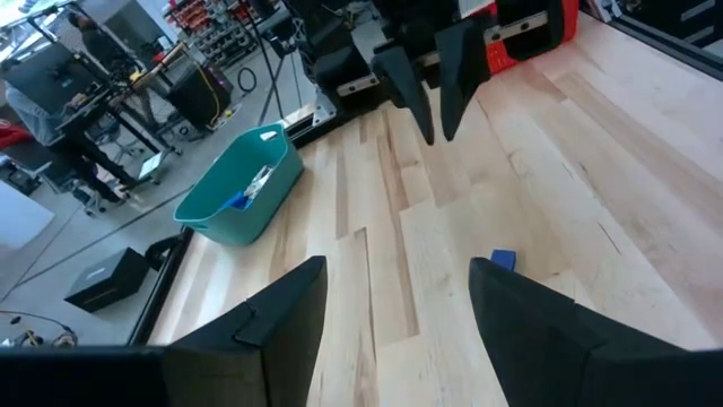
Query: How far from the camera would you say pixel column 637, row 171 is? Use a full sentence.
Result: Measured from the camera, pixel column 637, row 171 is 30.8 centimetres away.
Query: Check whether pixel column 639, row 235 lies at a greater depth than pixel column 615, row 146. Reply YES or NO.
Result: NO.
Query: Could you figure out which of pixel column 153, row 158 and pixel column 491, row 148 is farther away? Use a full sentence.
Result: In this photo, of pixel column 153, row 158 and pixel column 491, row 148, the more distant one is pixel column 153, row 158.
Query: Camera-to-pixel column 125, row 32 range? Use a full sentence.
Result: Pixel column 125, row 32 appears at a camera distance of 372.1 centimetres.
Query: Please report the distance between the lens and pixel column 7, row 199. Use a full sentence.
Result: The image puts pixel column 7, row 199 at a depth of 427.4 centimetres.
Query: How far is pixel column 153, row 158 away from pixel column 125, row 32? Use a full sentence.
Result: The vector from pixel column 153, row 158 to pixel column 125, row 32 has a length of 130.3 centimetres.
